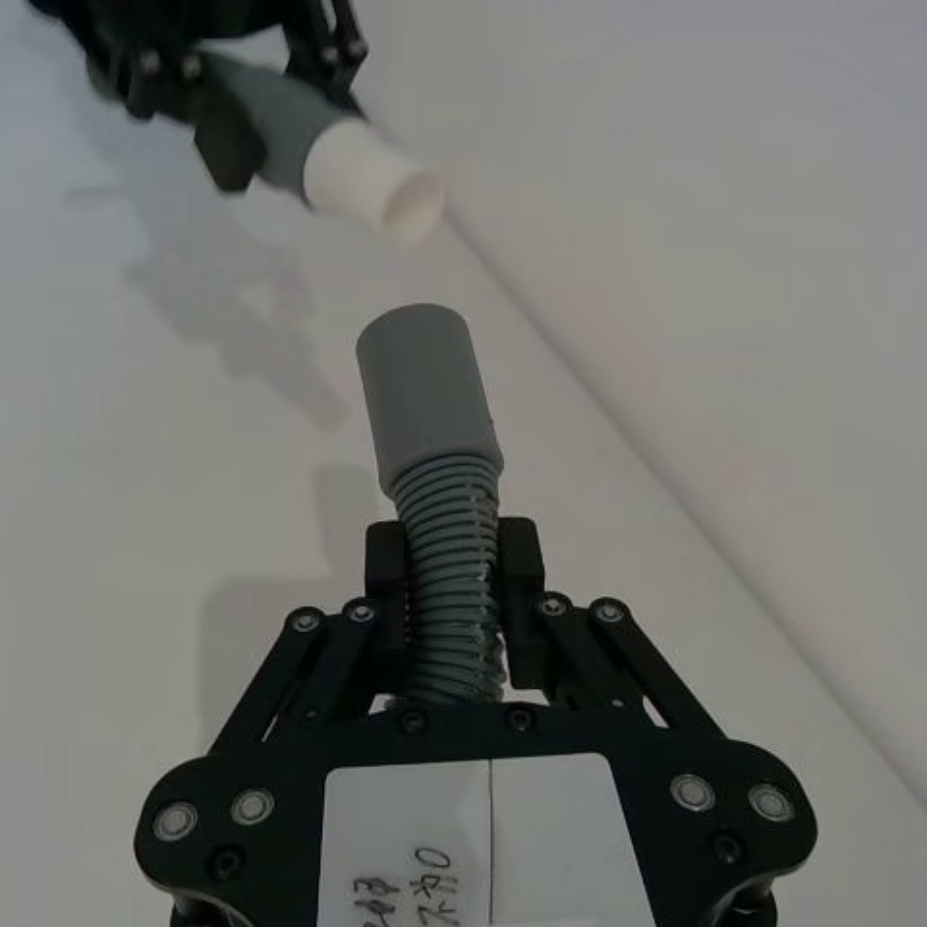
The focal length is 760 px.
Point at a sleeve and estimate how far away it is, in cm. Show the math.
Position in the image: (423, 385)
Edge pixels: (368, 406), (481, 384)
Span in pixels = sqrt((481 - 368)^2 + (406 - 384)^2) = 115 px
Real span ≈ 2.6 cm
Distance = focal length * real span / span in pixels = 760 * 2.6 / 115 = 17.2 cm
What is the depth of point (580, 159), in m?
0.412
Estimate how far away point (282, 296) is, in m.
0.420
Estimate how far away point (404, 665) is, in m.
0.148
